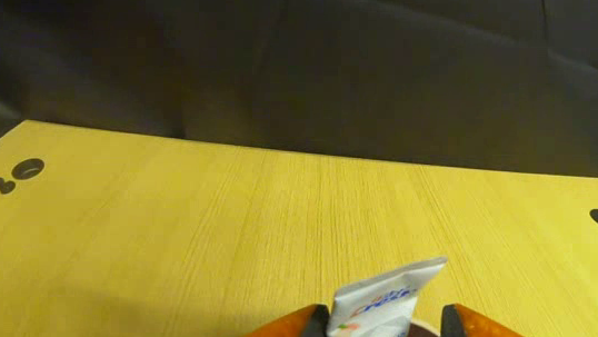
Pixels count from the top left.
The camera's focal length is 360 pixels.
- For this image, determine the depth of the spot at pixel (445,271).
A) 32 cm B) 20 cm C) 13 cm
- A
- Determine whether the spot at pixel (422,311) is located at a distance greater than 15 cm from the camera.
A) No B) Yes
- B
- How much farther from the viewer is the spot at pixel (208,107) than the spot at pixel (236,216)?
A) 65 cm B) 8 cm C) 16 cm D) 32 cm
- B
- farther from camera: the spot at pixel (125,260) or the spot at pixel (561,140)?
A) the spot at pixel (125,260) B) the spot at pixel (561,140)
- B
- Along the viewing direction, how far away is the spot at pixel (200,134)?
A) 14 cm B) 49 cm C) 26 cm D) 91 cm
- B
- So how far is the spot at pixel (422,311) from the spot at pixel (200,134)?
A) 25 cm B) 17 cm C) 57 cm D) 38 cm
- D
